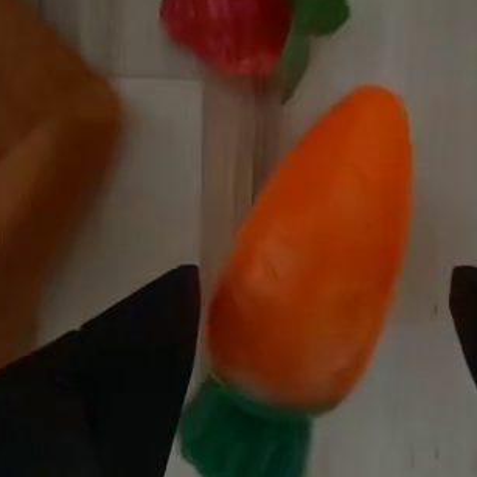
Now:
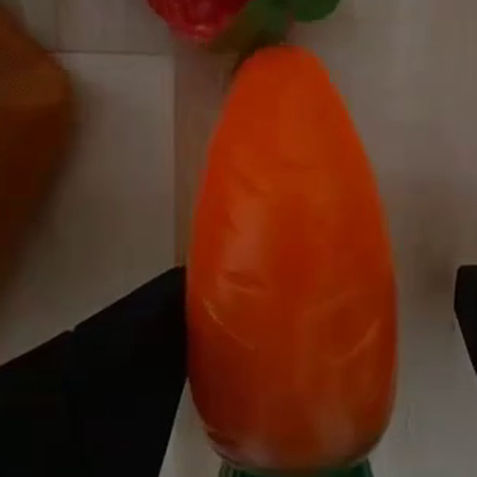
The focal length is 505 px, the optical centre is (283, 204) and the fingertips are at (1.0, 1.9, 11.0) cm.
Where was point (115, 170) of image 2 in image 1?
[151, 173]
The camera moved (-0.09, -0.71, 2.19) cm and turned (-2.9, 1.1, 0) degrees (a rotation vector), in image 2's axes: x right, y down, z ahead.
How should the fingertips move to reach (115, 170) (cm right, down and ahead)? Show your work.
In image 1: (151, 173)
Lens distortion: small
With the camera's turn undone = (151, 173) rotated by (2.9, -1.1, 0) degrees = (140, 147)
Shift in x = 140 − 115 = 25 px
Pixels from centre = 140 − 283 = -143 px
Depth = (focal length × move right − pixels from centre × move ahead) / shift = (505 × (-0.09) − (-143) × 2.19) / 25 = (-45.45 − (-313.17)) / 25 = 267.72 / 25 = 10.7 cm
Right of the camera = (x − centre x) × depth / focal length = (115 − 283) × 10.7 / 505 = -3.6 cm
Down from the camera = (y − centre y) × depth / focal length = (170 − 204) × 10.7 / 505 = -0.7 cm
Offset = (right, down, depth) − fingertips = (-3.6, -0.7, 10.7) − (1.0, 1.9, 11.0) = (-4.6, -2.6, -0.3) cm
Between the fingers? no
